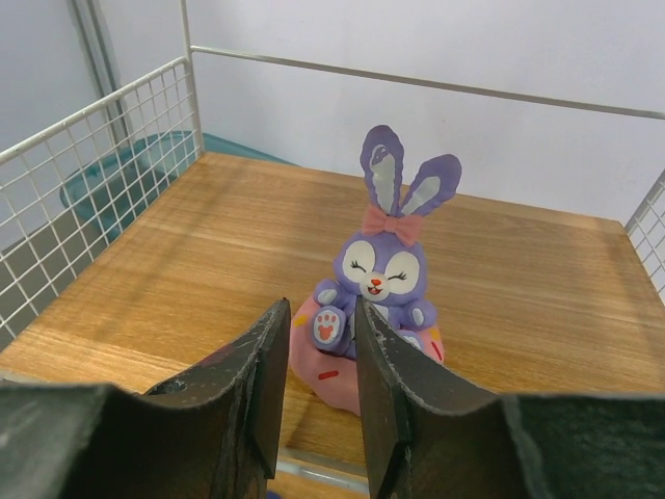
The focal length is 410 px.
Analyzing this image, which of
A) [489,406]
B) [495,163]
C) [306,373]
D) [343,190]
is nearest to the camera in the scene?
[489,406]

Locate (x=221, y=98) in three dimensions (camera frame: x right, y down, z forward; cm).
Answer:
(-17.3, -24.3, 63.6)

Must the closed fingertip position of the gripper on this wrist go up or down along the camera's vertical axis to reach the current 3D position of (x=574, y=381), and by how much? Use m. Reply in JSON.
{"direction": "down", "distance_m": 0.034}

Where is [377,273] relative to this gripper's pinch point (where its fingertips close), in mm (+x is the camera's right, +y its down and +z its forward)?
(21, -12, 2)

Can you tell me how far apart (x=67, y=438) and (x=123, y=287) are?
0.610ft

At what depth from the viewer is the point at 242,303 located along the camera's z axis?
0.638 feet

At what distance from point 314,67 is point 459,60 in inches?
12.40

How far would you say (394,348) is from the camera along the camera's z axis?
0.098 meters

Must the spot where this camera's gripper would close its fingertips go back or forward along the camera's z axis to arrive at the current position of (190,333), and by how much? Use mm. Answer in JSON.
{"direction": "forward", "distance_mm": 31}

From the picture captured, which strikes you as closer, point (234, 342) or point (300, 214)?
point (234, 342)

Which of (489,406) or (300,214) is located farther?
(300,214)

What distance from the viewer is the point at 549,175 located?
0.538m

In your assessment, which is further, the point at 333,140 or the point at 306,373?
the point at 333,140

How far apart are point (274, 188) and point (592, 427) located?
25.3 cm

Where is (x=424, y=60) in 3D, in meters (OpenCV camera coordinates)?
(0.115, -0.240, 0.506)

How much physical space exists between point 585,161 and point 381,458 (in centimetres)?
55.8

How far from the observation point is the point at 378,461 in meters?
0.084

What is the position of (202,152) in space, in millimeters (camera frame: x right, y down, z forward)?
(-97, -75, 302)

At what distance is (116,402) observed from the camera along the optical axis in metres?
0.033

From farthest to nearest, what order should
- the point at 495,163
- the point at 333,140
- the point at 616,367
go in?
the point at 333,140, the point at 495,163, the point at 616,367

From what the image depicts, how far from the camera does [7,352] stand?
167 millimetres

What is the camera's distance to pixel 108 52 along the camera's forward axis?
646 mm

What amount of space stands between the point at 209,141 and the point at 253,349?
0.641 meters

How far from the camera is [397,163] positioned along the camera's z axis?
0.150 m

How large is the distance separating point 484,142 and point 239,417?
21.73 inches

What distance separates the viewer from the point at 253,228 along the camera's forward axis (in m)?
0.238

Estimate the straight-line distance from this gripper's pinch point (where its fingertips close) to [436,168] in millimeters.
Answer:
68
